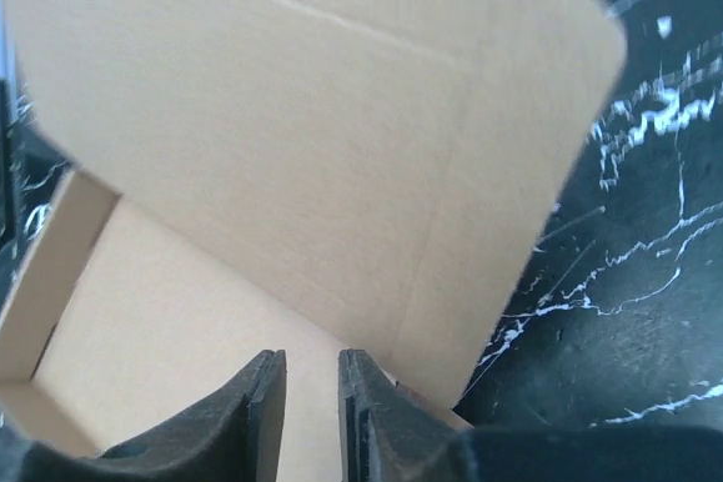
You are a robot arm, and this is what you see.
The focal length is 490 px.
How far must you still advance to be level with the box seen at (314, 177)? No need to be exact.
Answer:
4 centimetres
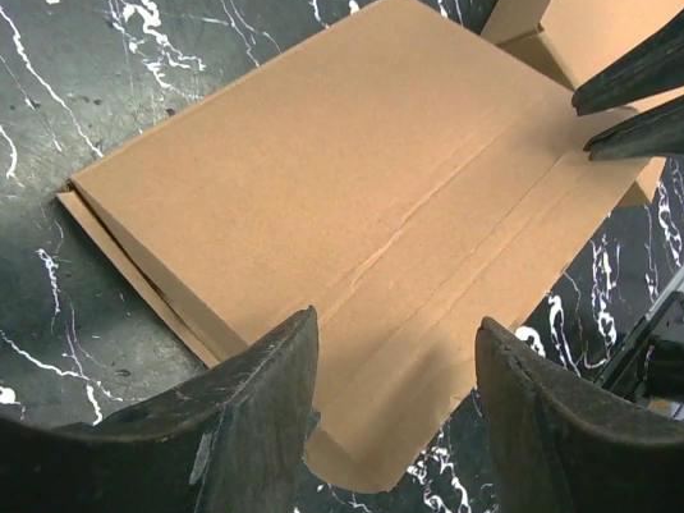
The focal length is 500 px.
How far must you still advance to be level with the cardboard seen at (393, 178)? No need to be exact.
Answer:
7 centimetres
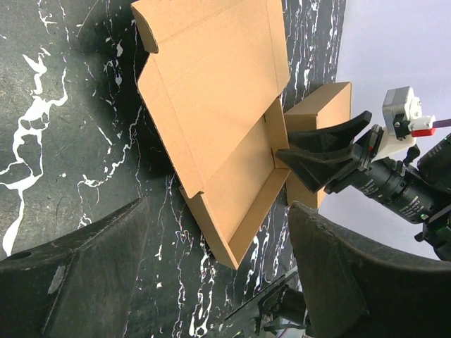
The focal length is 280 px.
How far must you still advance to be level with the box seen at (326, 108)? No need to be exact.
Answer:
31 centimetres
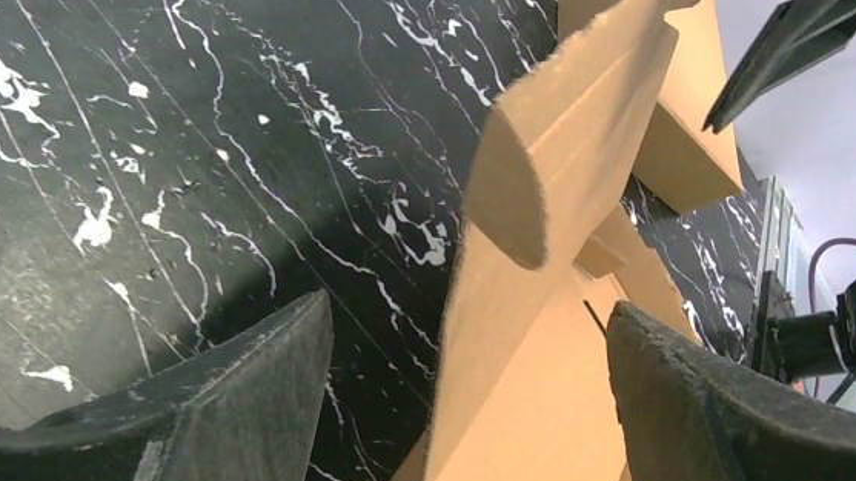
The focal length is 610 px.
How far must you still advance to be level with the cardboard seen at (687, 165)? No need to be exact.
Answer:
27 centimetres
